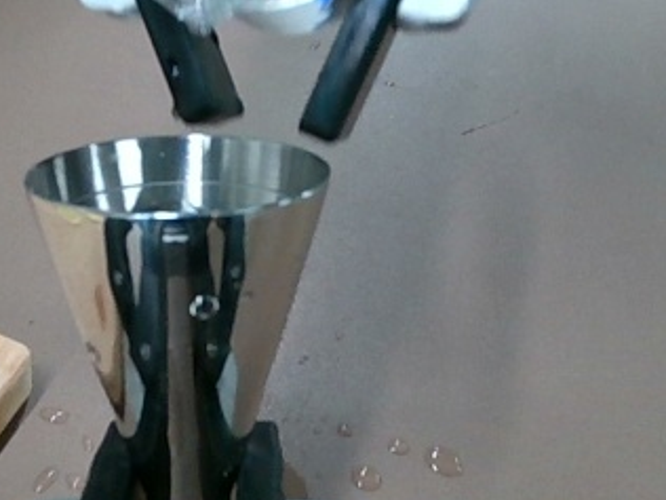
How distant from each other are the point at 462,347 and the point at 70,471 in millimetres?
141

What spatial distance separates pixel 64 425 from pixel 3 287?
58 millimetres

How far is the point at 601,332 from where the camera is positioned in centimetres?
32.2

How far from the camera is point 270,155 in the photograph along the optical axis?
138 millimetres

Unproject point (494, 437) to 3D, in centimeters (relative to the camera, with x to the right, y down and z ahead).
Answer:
(5.0, 5.9, 27.4)

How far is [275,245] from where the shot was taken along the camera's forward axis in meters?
0.11

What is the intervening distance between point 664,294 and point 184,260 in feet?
0.95

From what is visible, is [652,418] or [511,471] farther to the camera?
[652,418]

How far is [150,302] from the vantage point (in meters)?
0.11

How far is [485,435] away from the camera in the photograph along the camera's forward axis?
0.898 ft

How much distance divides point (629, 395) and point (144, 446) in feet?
0.73

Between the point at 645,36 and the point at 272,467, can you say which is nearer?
the point at 272,467

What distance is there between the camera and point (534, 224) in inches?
14.29

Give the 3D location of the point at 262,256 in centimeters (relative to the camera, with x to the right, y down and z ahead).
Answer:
(-0.9, 0.1, 10.8)

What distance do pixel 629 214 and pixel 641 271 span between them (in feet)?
0.13

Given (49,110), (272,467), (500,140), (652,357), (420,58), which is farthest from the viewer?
(420,58)

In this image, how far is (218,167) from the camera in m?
0.14

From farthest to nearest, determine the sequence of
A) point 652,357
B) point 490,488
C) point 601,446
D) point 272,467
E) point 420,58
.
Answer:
point 420,58, point 652,357, point 601,446, point 490,488, point 272,467

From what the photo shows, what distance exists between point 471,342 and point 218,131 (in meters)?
0.14

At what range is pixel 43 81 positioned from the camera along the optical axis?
0.36 metres

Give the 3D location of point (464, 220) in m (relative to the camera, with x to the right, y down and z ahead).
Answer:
(0.055, -0.013, 0.354)

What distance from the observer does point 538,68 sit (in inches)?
18.73
